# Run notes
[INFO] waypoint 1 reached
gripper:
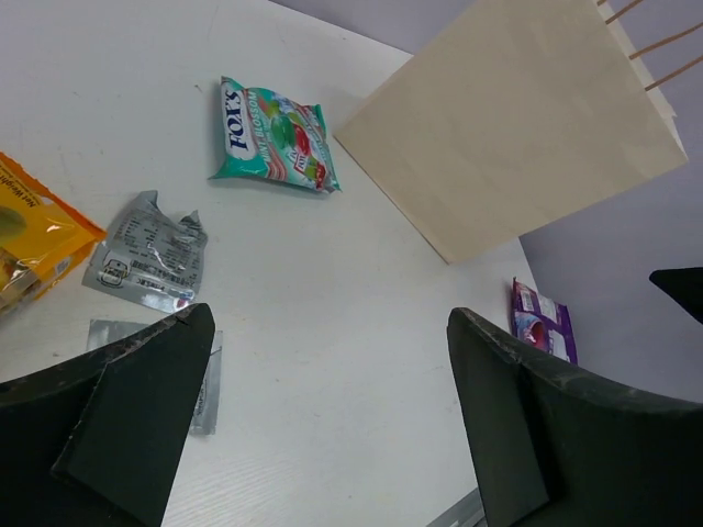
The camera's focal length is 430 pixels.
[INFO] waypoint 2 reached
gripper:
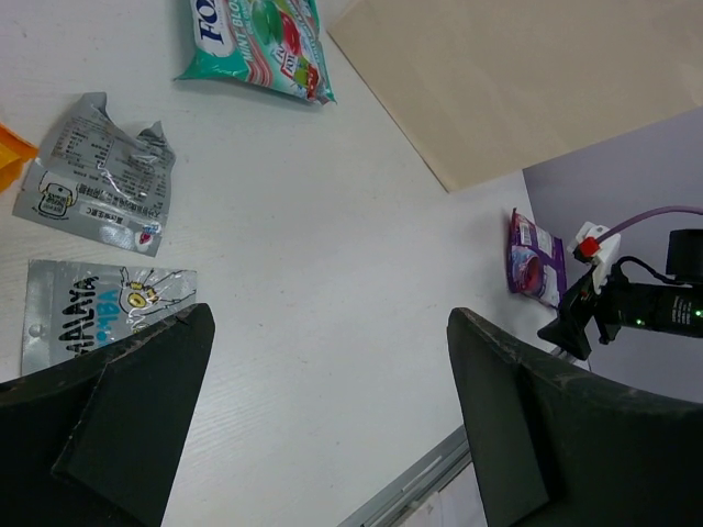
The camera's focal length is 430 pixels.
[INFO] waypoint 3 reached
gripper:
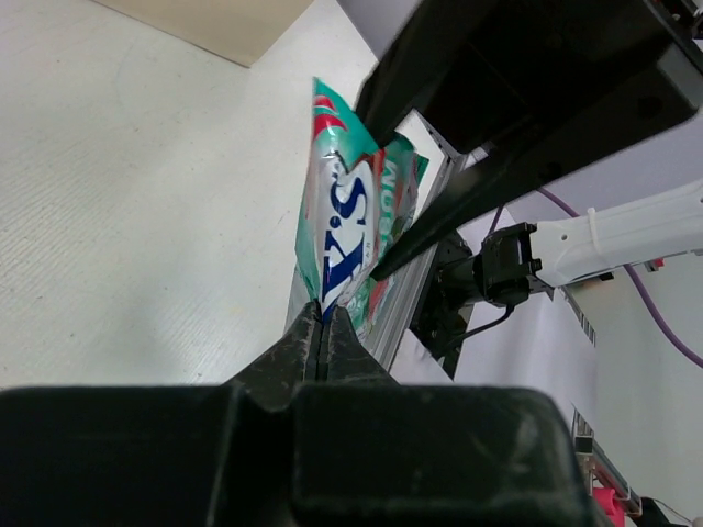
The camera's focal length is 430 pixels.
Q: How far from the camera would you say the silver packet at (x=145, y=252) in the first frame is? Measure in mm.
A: 377 millimetres.
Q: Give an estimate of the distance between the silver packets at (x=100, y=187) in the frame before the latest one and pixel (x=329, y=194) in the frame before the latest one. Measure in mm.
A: 217 millimetres.
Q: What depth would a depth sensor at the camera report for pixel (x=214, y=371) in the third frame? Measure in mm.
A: 345 millimetres.
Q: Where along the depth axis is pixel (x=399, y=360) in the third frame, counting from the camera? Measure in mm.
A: 503 millimetres.
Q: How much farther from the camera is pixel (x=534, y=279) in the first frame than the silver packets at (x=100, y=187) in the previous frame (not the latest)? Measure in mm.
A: 517 millimetres.
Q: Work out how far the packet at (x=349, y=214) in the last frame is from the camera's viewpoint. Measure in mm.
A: 140 millimetres.
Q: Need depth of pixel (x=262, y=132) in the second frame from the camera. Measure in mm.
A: 405 millimetres.
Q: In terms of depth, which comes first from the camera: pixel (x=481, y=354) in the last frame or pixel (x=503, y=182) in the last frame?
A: Pixel (x=503, y=182) in the last frame.
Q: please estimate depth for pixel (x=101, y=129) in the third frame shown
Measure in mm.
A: 329 millimetres.
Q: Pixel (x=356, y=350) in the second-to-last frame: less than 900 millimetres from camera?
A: Yes.
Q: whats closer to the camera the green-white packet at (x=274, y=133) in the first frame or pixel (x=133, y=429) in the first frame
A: Pixel (x=133, y=429) in the first frame.
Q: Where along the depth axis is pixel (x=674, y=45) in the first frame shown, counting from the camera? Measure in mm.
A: 675 millimetres.
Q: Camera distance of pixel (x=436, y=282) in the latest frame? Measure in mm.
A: 581 millimetres.
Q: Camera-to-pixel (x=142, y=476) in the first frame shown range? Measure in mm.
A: 101 millimetres.
